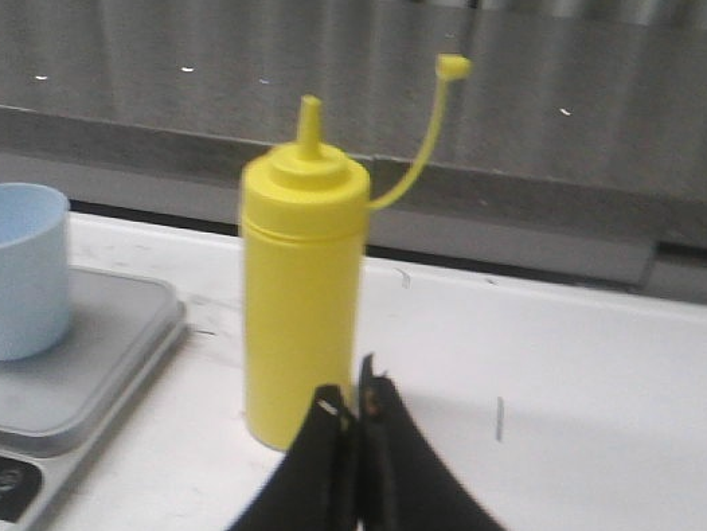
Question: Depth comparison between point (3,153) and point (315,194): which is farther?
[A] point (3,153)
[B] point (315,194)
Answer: [A] point (3,153)

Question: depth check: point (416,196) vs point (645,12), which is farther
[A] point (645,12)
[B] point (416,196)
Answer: [A] point (645,12)

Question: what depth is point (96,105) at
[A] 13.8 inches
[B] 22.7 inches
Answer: [B] 22.7 inches

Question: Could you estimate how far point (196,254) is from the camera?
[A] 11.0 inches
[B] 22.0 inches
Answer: [B] 22.0 inches

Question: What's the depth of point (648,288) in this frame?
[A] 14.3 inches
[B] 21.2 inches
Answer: [B] 21.2 inches

